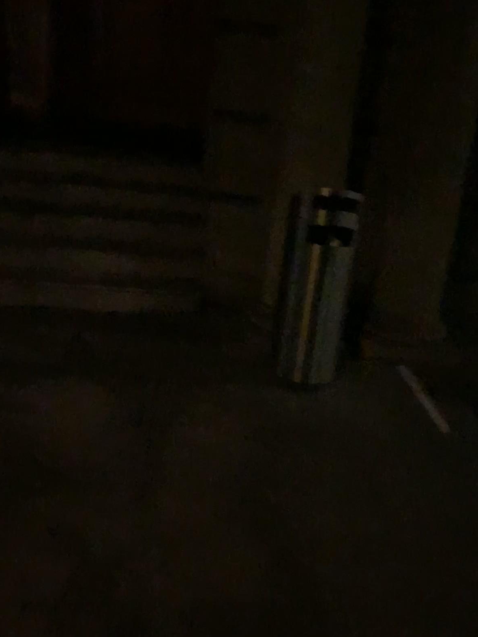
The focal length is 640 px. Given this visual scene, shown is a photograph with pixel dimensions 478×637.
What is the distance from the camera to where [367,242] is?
13.4ft

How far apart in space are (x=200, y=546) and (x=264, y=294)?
6.74 feet

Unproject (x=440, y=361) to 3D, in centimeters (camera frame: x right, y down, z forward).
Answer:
(120, 25, 382)

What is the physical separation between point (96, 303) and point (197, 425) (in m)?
1.47

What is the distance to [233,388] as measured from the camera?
3286mm

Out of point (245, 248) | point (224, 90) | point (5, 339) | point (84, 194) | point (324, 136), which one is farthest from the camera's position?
point (84, 194)

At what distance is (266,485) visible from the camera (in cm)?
254

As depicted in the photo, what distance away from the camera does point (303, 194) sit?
330 cm

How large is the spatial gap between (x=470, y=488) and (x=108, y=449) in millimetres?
1496

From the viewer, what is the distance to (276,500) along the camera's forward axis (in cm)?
245

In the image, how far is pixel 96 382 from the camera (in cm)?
321

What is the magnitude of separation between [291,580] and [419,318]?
6.76 feet

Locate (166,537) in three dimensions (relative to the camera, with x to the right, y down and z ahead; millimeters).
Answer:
(-242, 737, 2214)

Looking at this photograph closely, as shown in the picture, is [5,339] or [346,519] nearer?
[346,519]

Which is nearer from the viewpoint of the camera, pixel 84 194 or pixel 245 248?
pixel 245 248

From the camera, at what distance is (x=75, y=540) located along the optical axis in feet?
7.10

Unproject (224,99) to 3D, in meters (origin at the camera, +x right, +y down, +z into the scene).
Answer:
(-0.09, -1.34, 3.90)

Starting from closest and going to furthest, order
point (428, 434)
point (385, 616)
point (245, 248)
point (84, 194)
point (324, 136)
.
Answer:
point (385, 616) < point (428, 434) < point (324, 136) < point (245, 248) < point (84, 194)

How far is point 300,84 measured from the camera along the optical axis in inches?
130

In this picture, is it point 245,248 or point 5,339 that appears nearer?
point 5,339

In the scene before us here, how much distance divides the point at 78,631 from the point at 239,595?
0.48 m

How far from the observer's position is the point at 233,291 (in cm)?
435

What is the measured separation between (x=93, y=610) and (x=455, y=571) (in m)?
1.17
